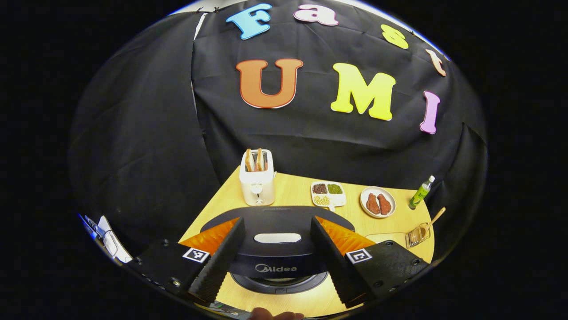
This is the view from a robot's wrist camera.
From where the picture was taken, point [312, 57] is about 19.1 inches away.
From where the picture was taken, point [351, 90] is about 20.8 inches away.
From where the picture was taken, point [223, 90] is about 24.9 inches away.
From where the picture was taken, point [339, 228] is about 4.6 inches away.
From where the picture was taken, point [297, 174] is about 31.1 inches away.
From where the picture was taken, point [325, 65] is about 19.6 inches away.
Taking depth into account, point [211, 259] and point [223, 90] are 32.2 inches apart.
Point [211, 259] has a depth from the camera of 2.4 inches.
